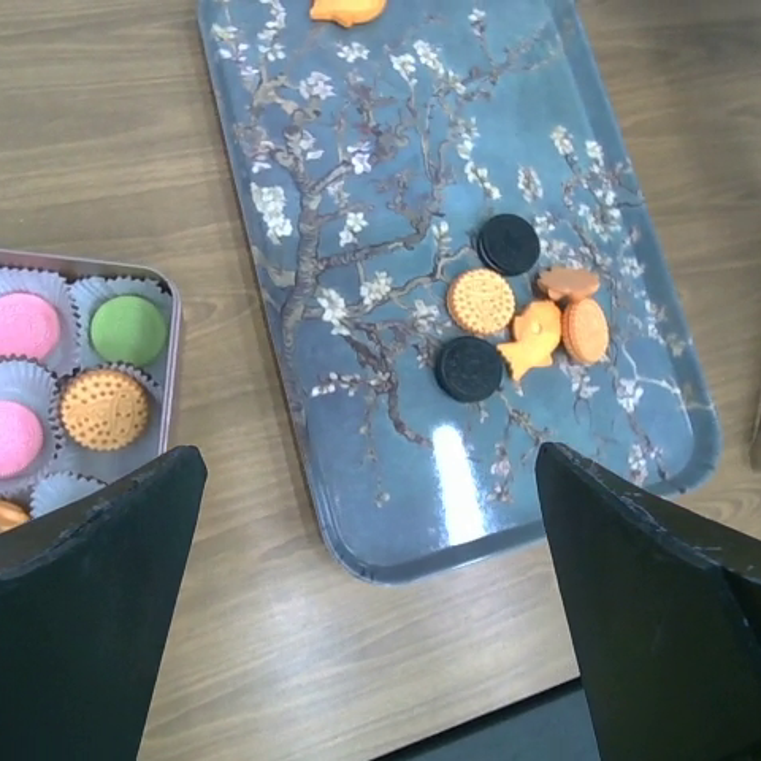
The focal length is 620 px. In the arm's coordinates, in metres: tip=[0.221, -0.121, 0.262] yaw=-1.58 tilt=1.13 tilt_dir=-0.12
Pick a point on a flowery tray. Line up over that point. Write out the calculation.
Flowery tray: at (381, 135)
Spot straight below the gripper: (280, 505)
Error right in the picture ≈ 0.066 m
Error up in the picture ≈ 0.267 m
Picture right, in the arm's axes = (cos(yaw), sin(yaw)) = (cos(-1.58), sin(-1.58)) = (-0.009, -1.000)
Picture up, in the arm's axes = (-sin(yaw), cos(yaw)) = (1.000, -0.009)
Move = error right · picture right + error up · picture up = 0.066 · (-0.009, -1.000) + 0.267 · (1.000, -0.009) = (0.266, -0.068) m
Goal = tip + move = (0.221, -0.121) + (0.266, -0.068) = (0.487, -0.189) m
Length of the move = √(0.266² + (-0.068)²) = 0.275 m
Lined up to begin with (within 0.02 m)? 0.275 ≥ 0.02, so no
